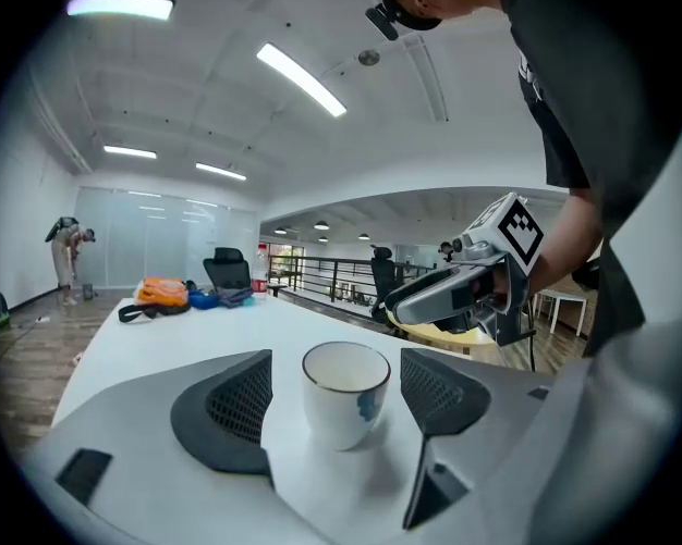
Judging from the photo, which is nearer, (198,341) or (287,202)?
(198,341)

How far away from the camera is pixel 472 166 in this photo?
1741 millimetres

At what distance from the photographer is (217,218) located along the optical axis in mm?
3963

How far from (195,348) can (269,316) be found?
245 mm

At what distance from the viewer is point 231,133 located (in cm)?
264.3

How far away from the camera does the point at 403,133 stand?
225.6 centimetres

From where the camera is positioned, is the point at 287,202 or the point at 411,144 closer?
the point at 411,144

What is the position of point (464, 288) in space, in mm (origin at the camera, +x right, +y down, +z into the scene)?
(110, 15, 126)

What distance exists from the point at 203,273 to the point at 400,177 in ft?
17.213

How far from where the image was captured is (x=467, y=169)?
5.862ft

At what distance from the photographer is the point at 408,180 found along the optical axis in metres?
2.337

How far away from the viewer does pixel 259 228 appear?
210.45 inches

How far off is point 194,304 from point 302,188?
4.062 meters

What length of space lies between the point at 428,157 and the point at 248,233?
512.6 cm

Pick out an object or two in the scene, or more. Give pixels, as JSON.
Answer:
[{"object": "cup", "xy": [346, 391]}]

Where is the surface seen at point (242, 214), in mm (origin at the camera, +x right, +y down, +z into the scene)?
(-3090, -1810, 4550)

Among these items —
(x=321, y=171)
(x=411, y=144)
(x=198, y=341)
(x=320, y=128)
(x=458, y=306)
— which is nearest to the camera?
(x=458, y=306)

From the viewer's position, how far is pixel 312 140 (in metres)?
3.073
